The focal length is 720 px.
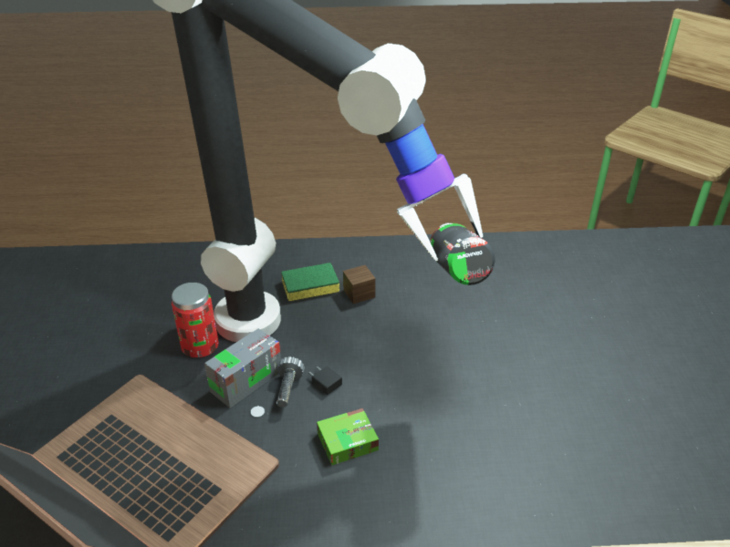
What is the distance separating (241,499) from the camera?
1107mm

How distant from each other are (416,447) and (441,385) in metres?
0.150

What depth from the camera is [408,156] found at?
3.504ft

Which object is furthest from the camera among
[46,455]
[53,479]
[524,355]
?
[524,355]

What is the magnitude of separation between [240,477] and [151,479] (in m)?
0.141

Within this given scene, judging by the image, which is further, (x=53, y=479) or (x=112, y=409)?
(x=112, y=409)

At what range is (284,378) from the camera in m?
1.280

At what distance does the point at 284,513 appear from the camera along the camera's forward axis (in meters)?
1.100

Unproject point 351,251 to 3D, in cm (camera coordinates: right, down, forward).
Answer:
(-3.0, -5.1, 163.6)

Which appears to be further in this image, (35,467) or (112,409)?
(112,409)

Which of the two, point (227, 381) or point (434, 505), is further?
point (227, 381)

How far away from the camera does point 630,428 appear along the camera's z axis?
4.030ft

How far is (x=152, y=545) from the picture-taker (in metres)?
1.045

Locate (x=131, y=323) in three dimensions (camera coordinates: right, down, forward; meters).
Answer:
(-0.468, 0.100, 1.445)

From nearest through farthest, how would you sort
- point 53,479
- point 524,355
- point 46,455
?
point 53,479, point 46,455, point 524,355

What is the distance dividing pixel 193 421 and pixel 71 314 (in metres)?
0.424

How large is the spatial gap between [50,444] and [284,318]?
0.484 meters

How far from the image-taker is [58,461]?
1163 millimetres

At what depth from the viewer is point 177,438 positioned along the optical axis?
120.0 cm

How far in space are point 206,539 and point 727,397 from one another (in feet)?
3.036

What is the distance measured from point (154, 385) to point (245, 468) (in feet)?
0.856

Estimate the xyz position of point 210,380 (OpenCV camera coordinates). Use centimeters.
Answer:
(-27.3, 18.9, 127.0)

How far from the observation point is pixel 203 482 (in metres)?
1.129
